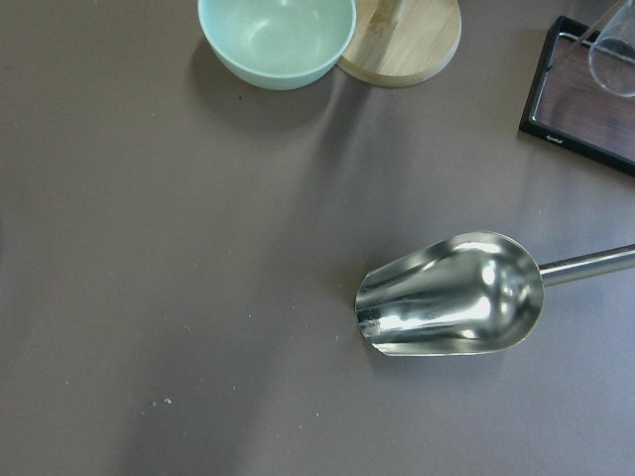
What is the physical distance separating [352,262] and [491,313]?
0.120 m

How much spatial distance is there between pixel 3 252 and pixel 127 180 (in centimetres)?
11.3

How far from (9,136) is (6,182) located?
4.3cm

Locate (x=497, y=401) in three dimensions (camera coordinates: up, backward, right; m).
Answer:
(-0.137, -0.382, 0.149)

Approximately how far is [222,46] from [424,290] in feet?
0.906

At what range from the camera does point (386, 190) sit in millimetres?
418

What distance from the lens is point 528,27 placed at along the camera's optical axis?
1.561ft

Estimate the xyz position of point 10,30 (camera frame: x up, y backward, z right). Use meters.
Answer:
(0.191, -0.421, -0.285)

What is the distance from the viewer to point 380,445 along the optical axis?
366mm

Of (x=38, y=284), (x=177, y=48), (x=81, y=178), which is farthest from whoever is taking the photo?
(x=177, y=48)

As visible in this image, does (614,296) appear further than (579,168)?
No

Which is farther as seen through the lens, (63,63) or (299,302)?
(63,63)

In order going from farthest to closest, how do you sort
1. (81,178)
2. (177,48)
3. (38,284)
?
(177,48) > (81,178) > (38,284)

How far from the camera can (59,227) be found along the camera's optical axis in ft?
1.255

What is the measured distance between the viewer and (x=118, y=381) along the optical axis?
1.178 ft

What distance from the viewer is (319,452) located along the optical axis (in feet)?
1.182

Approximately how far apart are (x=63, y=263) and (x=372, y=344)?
262mm

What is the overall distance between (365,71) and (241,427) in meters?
0.332

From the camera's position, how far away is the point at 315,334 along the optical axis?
0.381 metres

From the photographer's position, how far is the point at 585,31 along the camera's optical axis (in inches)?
18.60

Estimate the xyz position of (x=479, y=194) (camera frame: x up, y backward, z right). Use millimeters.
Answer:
(39, -425, 149)

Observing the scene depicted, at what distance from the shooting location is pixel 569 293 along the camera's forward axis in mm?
410

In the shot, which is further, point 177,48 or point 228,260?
point 177,48
